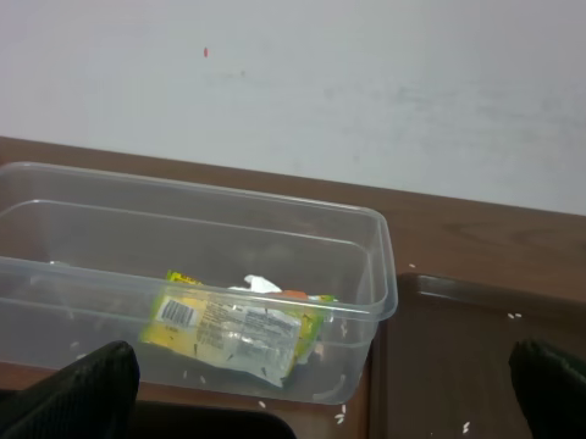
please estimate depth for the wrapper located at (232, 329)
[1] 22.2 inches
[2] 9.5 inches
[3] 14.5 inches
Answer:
[2]
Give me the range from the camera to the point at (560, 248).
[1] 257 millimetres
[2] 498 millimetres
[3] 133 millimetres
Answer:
[2]
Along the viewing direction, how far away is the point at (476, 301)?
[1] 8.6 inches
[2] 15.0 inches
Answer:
[2]
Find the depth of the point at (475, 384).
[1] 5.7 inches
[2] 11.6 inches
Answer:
[2]
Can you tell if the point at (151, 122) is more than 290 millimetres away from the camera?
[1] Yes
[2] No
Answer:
[1]
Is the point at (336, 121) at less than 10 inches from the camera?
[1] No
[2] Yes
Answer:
[1]
